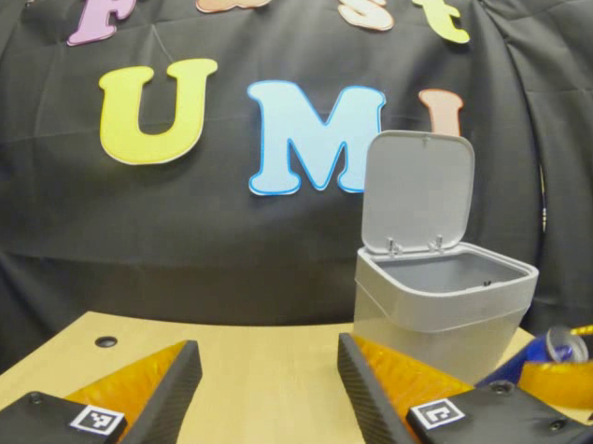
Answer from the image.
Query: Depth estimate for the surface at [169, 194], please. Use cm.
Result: 78 cm
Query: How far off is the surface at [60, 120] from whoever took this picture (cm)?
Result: 69 cm
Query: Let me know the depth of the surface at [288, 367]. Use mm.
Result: 613 mm
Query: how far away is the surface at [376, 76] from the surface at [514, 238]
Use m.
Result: 0.85 m
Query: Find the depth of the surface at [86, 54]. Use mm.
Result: 682 mm
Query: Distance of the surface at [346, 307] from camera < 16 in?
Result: no
